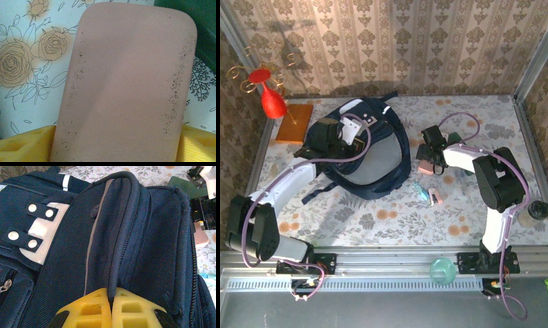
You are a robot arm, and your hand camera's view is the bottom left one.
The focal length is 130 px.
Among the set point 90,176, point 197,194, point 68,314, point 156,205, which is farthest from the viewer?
point 90,176

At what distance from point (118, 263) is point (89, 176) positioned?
404 millimetres

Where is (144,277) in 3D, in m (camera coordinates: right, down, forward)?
(0.025, 0.022, 0.095)

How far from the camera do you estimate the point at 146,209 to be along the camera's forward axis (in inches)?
3.87

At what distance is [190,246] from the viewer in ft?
0.30

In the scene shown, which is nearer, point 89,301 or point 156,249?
point 89,301

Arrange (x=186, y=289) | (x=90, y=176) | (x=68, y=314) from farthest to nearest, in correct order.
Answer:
(x=90, y=176) > (x=186, y=289) > (x=68, y=314)

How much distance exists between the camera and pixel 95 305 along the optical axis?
0.07 metres

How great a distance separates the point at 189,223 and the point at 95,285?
0.272 ft

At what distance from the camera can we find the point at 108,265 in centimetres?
8.8

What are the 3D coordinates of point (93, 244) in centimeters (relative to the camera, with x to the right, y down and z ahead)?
(-1.3, -0.3, 11.4)

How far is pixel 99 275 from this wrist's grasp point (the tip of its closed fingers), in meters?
0.02

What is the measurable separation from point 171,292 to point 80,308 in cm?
5.4

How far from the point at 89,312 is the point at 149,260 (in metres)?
0.06

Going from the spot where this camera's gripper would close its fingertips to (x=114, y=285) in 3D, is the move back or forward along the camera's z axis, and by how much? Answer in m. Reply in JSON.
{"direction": "back", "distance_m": 0.018}

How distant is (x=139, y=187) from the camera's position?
0.313 ft

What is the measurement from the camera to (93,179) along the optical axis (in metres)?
0.40

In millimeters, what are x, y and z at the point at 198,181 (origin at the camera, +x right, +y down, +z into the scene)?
(167, -124, 243)

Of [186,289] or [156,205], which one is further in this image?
[156,205]

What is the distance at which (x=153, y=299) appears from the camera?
0.278ft

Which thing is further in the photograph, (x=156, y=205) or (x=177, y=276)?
(x=156, y=205)

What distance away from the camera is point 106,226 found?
11.2cm

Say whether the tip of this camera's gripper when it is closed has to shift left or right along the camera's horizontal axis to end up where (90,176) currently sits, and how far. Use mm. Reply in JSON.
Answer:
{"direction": "left", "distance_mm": 59}

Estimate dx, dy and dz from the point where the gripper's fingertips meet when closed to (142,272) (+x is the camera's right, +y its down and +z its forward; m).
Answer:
(0.023, -0.016, 0.004)

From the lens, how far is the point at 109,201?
0.377 feet

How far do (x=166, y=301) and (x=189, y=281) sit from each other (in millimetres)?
20

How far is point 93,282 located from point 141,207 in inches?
2.68
